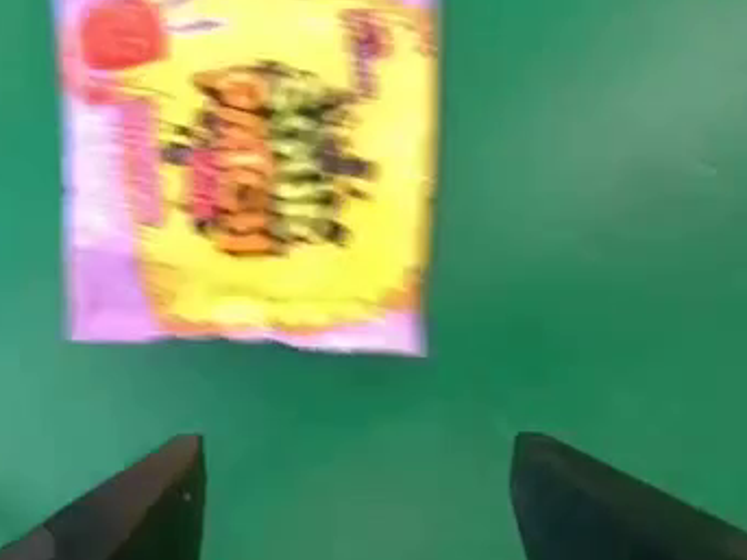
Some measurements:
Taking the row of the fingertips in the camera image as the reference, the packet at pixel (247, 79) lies above it.
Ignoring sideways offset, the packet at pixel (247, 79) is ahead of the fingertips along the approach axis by 5.3 centimetres.
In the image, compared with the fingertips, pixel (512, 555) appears lower.
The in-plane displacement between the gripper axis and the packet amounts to 2.1 centimetres left and 5.7 centimetres up.
